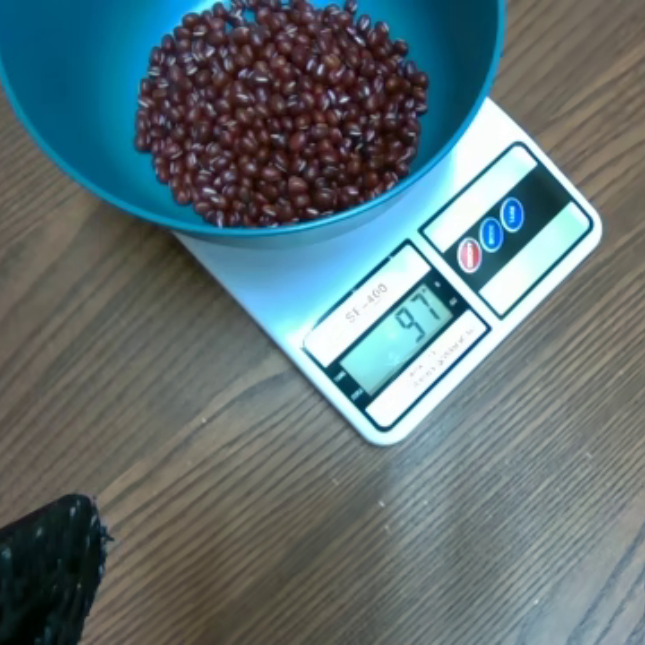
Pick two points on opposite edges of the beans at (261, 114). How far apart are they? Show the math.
Actual size ~ 11.9 cm
Edges: (137, 114), (423, 114)
Apparent size = 423 - 137 = 286 px
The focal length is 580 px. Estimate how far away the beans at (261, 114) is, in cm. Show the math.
Depth = focal length * actual size / apparent size = 580 * 11.9 / 286 = 24.1 cm
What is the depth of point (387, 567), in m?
0.254
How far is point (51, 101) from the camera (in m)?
0.195
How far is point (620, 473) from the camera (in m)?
0.269
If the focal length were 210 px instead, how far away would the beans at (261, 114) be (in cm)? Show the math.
Depth = focal length * actual size / apparent size = 210 * 11.9 / 286 = 8.7 cm
